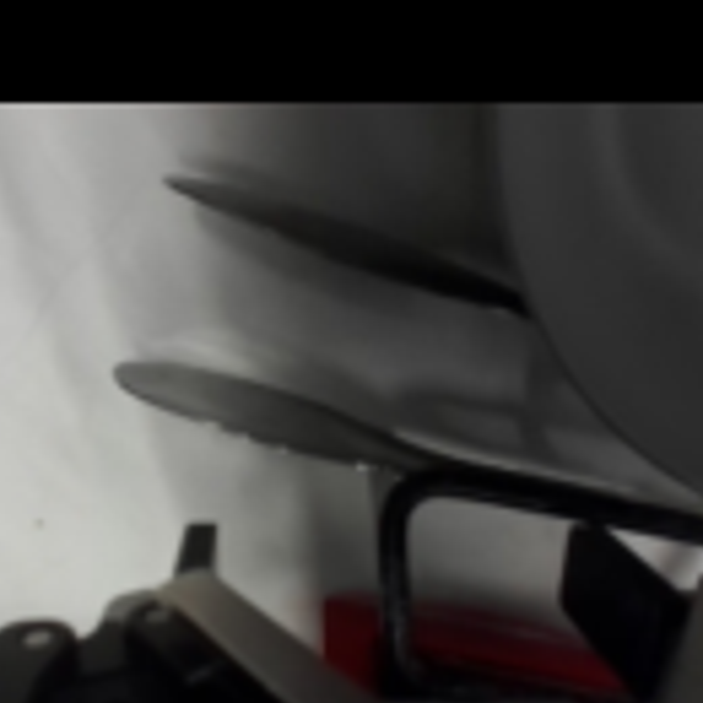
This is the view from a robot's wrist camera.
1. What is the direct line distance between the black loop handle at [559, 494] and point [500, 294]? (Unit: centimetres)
approx 5.6cm
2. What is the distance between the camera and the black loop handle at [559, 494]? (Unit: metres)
Depth: 0.180m.
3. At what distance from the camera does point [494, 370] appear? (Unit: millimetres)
That's 192mm.
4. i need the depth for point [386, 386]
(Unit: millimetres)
The camera is 193mm from point [386, 386].
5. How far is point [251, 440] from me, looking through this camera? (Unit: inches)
Its depth is about 7.6in.
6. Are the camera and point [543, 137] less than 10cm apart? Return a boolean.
False
